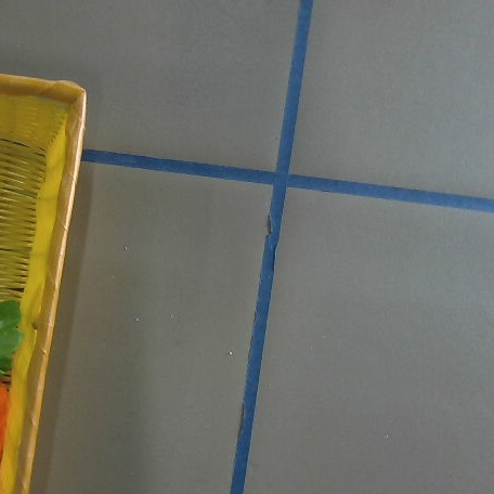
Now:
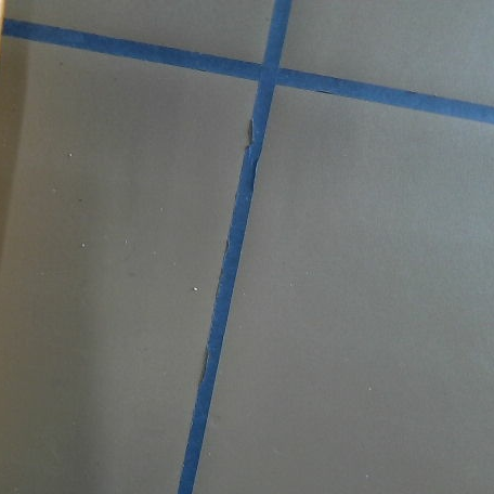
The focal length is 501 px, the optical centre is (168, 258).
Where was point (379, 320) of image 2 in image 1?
[389, 375]
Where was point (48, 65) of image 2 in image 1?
[108, 180]
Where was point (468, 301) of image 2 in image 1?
[465, 357]
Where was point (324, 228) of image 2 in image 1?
[335, 299]
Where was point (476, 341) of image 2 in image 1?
[476, 392]
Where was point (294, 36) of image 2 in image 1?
[299, 149]
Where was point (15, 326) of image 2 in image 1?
[82, 389]
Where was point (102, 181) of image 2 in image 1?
[151, 268]
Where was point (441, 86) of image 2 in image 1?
[421, 181]
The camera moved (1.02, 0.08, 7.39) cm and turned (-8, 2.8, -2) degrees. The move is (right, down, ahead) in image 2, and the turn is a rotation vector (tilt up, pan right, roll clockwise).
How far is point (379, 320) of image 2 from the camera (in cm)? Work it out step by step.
Same point in image 1: (389, 375)
Lens distortion: small
Without the rotation = (389, 375) rotated by (8, -2.8, 2) degrees = (353, 308)
Disparity in x = 353 - 379 = -26 px
Pixels from centre = 353 - 168 = 185 px
Depth = (focal length × move right - pixels from centre × move ahead) / disparity = (501 × 1.02 - 185 × 7.39) / (-26) = (511.02 - 1367.15) / (-26) = -856.13 / (-26) = 32.9 cm
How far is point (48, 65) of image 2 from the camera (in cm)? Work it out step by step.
Same point in image 1: (108, 180)
Lens distortion: small
Without the rotation = (108, 180) rotated by (8, -2.8, 2) degrees = (85, 103)
Disparity in y = 103 - 65 = 38 px
Pixels from centre = 103 - 258 = -155 px
Depth = (focal length × move down - pixels from centre × move ahead) / disparity = (501 × 0.08 - (-155) × 7.39) / 38 = (40.08 - (-1145.45)) / 38 = 1185.53 / 38 = 31.2 cm
